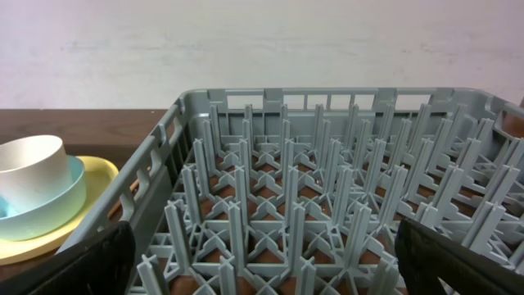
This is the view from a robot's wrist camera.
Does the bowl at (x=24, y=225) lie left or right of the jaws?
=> left
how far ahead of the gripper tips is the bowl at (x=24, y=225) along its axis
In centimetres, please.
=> 14.5
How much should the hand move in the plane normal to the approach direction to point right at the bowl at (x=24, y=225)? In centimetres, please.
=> 24.9 to the left, 12.1 down
